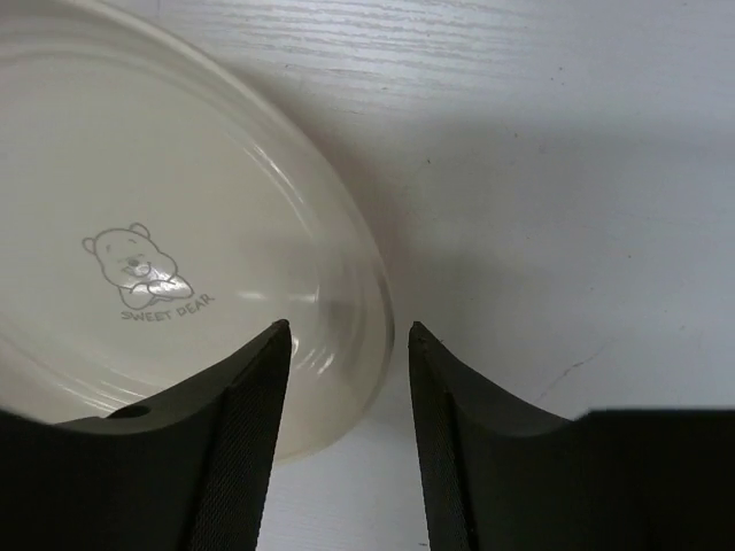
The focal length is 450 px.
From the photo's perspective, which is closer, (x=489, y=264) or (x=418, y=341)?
(x=418, y=341)

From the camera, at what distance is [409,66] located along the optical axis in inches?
6.07

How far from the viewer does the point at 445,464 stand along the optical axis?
0.266ft

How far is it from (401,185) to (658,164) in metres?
0.09

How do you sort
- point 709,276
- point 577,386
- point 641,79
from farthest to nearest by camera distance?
point 577,386
point 709,276
point 641,79

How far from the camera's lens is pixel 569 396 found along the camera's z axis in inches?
7.66

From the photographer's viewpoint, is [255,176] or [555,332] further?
[555,332]

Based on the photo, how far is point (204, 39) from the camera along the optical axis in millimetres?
158

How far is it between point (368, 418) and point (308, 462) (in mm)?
43

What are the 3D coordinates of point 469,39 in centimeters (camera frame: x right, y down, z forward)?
(3.4, -8.1, 14.9)

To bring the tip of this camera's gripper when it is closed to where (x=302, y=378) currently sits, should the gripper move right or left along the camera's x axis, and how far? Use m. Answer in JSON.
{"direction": "left", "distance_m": 0.021}

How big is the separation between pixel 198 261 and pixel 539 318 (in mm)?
138

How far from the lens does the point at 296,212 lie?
6.47 inches

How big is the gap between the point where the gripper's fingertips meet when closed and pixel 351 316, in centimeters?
2.7

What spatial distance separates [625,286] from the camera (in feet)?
0.57

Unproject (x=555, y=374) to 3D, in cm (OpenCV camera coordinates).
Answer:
(8.0, 4.0, 19.1)

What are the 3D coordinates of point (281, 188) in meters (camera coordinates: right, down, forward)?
(-0.031, -0.034, 0.161)

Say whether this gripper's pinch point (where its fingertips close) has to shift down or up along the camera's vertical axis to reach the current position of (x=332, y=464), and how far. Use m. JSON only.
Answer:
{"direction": "down", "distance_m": 0.075}

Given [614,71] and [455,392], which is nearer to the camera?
[455,392]

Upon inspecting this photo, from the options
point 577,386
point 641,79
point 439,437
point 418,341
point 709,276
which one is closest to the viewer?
point 439,437

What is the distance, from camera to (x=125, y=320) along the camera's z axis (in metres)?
0.18

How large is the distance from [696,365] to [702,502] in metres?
0.19

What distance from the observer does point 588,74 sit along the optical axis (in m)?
0.15

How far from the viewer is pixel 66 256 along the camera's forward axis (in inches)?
6.92

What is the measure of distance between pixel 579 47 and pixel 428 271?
0.09m

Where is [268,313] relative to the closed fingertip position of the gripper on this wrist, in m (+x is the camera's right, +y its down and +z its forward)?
(-0.033, -0.004, 0.030)

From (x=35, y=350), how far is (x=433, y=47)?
0.656 feet
